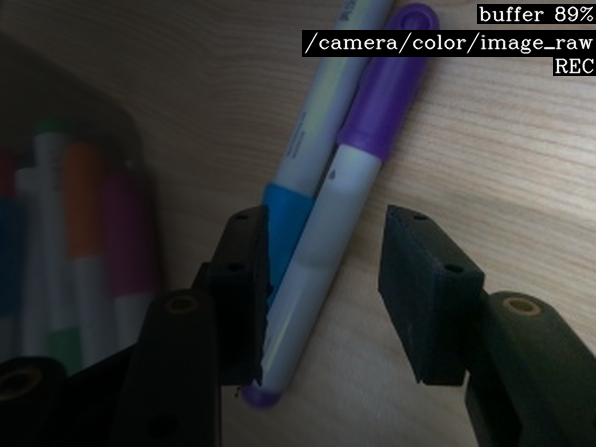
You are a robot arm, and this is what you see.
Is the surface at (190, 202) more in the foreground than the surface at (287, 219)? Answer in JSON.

{"result": false}

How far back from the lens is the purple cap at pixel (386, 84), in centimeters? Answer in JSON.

{"result_cm": 12}

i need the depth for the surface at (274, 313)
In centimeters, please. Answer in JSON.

{"result_cm": 13}

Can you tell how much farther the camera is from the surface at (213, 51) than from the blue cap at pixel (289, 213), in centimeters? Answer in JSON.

{"result_cm": 3}

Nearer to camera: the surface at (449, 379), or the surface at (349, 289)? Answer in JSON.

{"result": "surface at (449, 379)"}

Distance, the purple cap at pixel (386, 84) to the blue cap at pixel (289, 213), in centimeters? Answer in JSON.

{"result_cm": 5}

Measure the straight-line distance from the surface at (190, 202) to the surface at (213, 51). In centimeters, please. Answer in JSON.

{"result_cm": 6}

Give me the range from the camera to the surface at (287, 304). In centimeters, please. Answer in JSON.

{"result_cm": 13}

